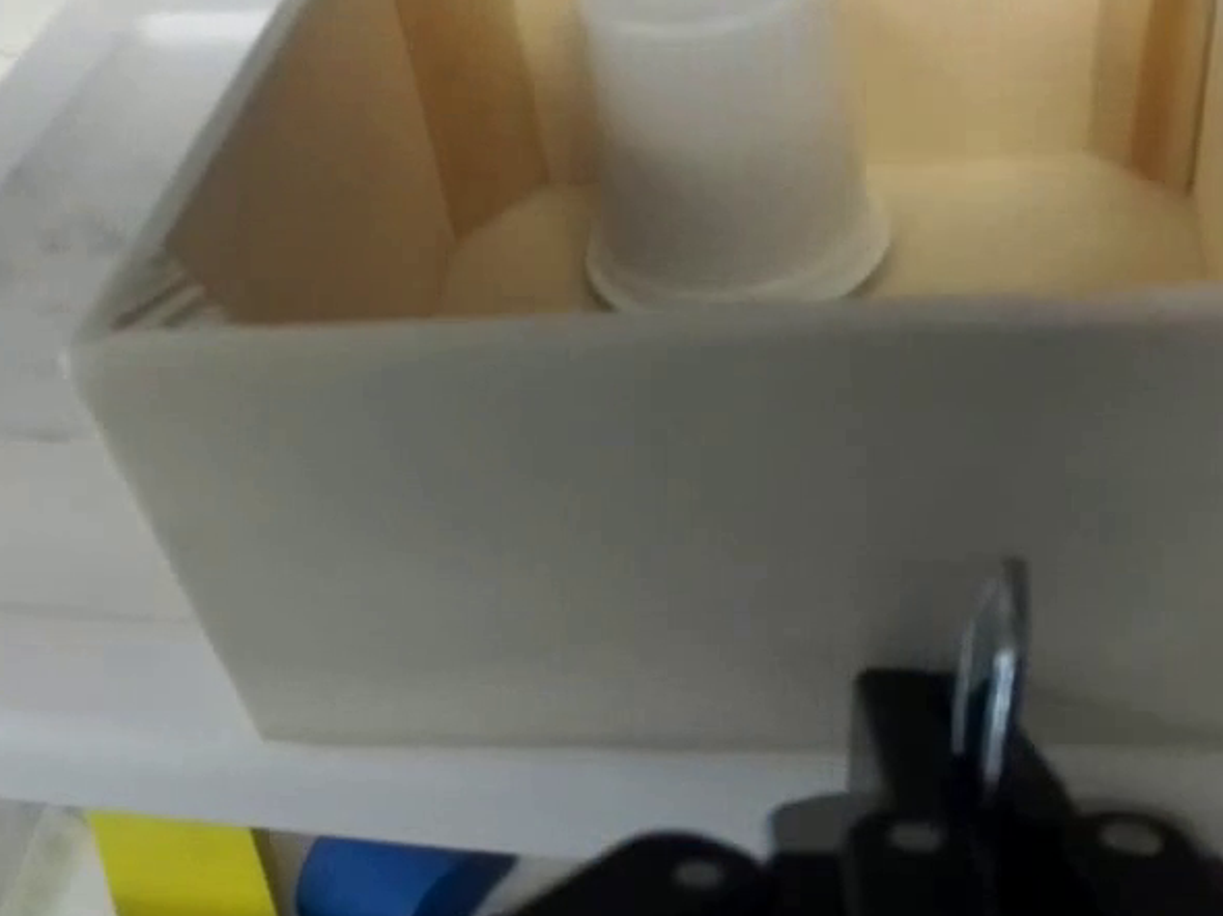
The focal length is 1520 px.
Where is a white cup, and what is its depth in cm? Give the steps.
Position in the image: (741, 218)
Endpoints: (598, 119), (849, 106)
Size in the image = √((849 − 598)² + (119 − 106)²) = 251 px
Physical size ≈ 3.8 cm
Depth = focal length × physical size / size in the image = 1520 × 3.8 / 251 = 23.0 cm
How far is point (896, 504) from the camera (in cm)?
15.8
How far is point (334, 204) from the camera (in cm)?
22.3
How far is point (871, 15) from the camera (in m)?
0.243
